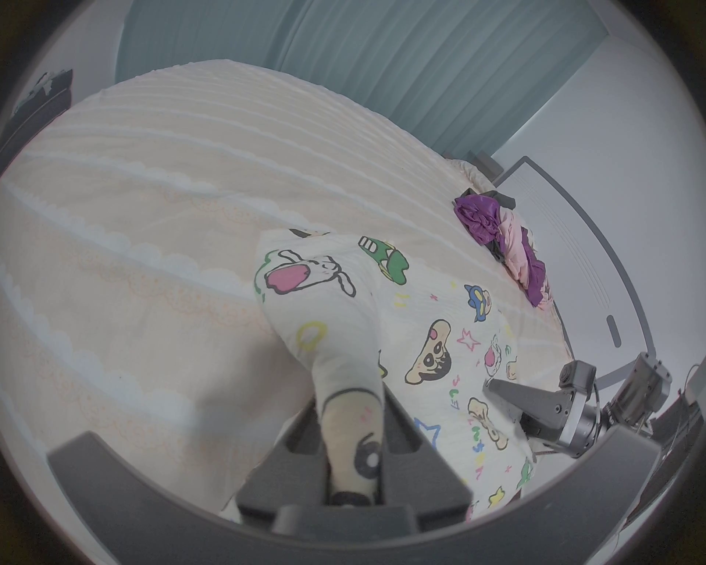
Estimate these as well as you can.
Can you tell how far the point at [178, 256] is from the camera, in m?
Maybe 0.096 m.
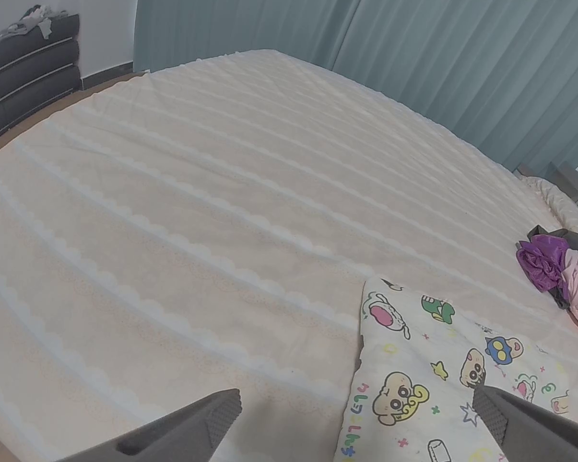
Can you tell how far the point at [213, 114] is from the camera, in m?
Maybe 0.508 m.
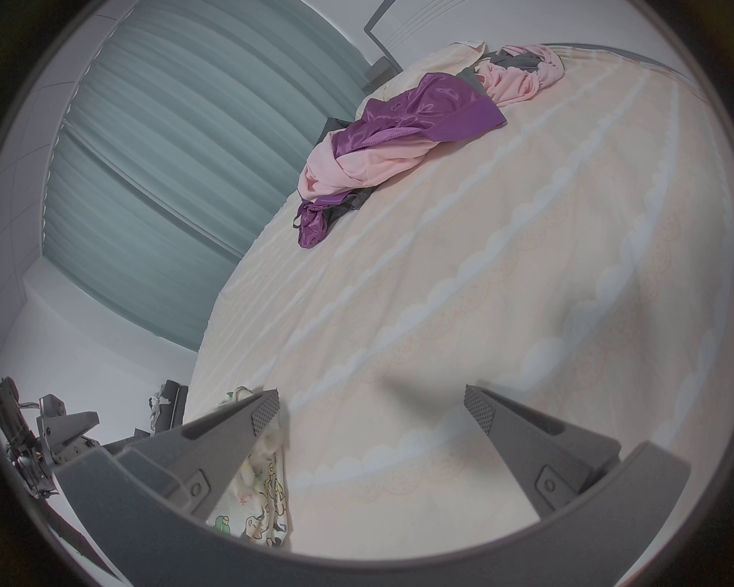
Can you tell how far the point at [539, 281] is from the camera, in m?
Maybe 0.095 m.
